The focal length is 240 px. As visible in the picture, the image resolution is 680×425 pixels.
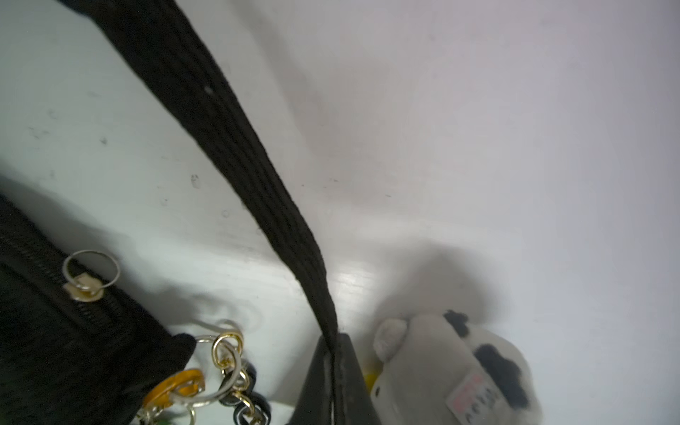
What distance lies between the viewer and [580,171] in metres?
0.104

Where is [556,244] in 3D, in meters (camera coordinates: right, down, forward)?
(0.106, 0.016, 0.114)

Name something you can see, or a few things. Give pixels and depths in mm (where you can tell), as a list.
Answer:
- plush charm [442, 368]: 92 mm
- decoration [230, 368]

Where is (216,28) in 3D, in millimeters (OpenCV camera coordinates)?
(-43, -60, 85)

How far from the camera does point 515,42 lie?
89mm

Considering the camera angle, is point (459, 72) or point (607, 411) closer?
point (459, 72)

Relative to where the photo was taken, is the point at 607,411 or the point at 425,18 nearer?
the point at 425,18

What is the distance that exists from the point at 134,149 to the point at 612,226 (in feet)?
0.704

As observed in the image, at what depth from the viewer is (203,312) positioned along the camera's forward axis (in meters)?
0.122

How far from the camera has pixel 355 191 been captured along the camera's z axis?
0.104m

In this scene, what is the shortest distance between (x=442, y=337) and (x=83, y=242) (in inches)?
6.42

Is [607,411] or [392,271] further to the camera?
[607,411]

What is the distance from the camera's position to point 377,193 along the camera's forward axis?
0.343 ft

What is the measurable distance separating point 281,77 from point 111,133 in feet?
0.230

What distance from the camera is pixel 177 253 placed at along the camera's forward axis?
11.1cm

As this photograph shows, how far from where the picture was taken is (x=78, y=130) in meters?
0.093

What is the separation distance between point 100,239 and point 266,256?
0.074m

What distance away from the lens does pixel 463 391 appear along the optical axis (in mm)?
84
